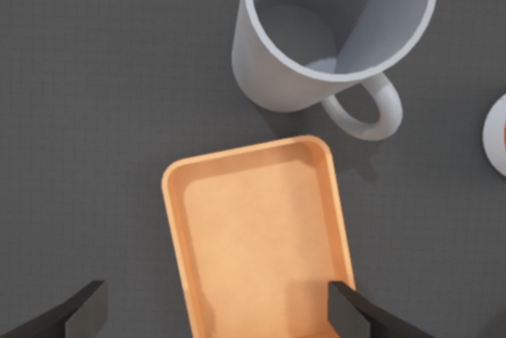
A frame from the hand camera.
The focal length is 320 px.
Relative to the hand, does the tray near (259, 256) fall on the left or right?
right
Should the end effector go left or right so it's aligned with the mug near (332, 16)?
right
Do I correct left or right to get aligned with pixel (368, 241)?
right
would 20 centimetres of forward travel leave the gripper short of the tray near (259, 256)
no
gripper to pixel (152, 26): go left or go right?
left
